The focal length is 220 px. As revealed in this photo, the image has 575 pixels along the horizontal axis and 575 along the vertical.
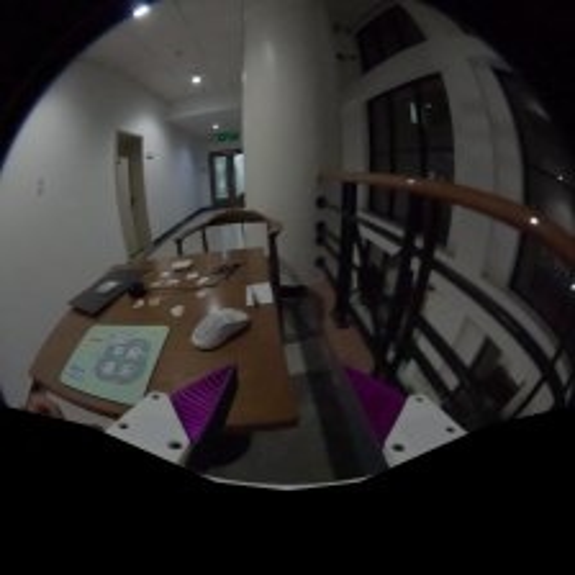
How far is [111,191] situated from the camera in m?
2.006

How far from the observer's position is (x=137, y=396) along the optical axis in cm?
26.7

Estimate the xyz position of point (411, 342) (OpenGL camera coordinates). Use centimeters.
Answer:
(42.6, -19.2, -67.0)

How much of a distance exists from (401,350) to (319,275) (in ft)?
4.065

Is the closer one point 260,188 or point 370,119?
point 260,188

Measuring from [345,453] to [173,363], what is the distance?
83.0cm

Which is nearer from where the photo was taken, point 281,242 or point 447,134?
point 281,242

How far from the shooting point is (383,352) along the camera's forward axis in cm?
85.7

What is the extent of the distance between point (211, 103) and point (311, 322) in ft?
13.417

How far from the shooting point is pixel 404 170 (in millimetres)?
4156

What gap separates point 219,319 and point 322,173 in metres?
1.373

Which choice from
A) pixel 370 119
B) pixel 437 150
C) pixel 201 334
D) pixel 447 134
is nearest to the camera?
pixel 201 334

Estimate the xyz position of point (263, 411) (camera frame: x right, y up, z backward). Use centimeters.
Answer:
(-3.4, -17.3, -27.5)

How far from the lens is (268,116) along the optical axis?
4.280 ft

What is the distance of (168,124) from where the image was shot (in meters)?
3.218

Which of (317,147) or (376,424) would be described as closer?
(376,424)

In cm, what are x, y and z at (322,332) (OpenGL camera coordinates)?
(22.6, -30.1, -145.3)

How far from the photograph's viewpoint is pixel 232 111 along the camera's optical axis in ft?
11.308

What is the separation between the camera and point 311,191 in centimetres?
155.3

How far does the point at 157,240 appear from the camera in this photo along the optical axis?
3.844 meters

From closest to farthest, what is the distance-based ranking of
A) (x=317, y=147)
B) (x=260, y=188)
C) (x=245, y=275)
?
(x=245, y=275)
(x=317, y=147)
(x=260, y=188)

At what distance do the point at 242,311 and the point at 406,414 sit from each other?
44.1 cm

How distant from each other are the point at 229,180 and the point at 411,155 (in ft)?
17.289
